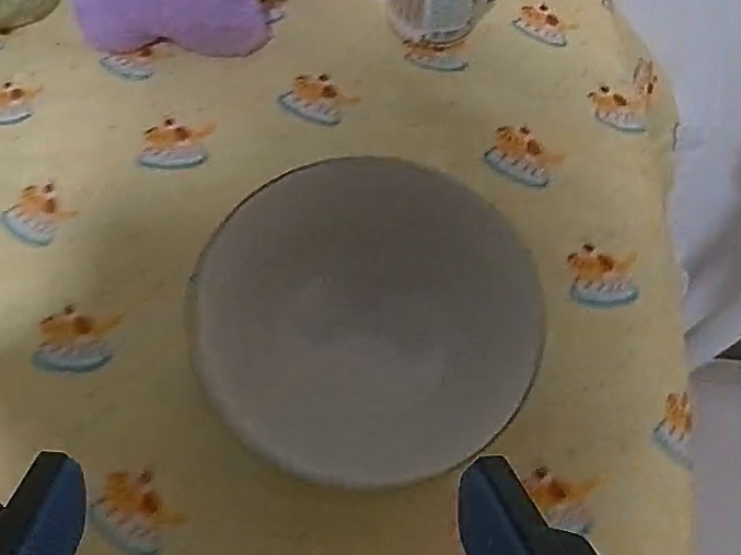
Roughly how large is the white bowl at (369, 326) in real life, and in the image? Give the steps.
True span ≈ 12.7 cm
Edge pixels: (192, 335), (543, 310)
Span in the image = √((543 − 192)² + (335 − 310)²) = 352 px
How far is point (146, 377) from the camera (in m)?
0.303
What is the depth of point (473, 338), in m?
0.253
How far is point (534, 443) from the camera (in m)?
0.278
